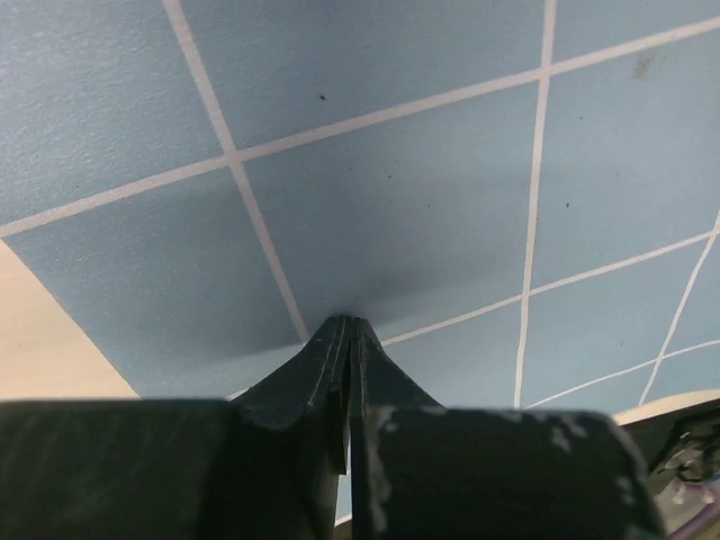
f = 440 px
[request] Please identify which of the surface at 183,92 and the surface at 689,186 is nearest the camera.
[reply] The nearer one is the surface at 183,92.
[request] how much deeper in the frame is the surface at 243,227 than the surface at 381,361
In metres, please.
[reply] Looks like 0.029 metres.
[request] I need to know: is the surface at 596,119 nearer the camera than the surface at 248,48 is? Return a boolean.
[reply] False
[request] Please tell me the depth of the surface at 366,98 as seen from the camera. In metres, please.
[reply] Roughly 0.117 metres from the viewpoint.
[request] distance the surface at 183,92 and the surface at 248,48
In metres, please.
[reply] Looks like 0.019 metres.
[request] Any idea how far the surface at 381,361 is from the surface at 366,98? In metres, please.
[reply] They're about 0.068 metres apart.
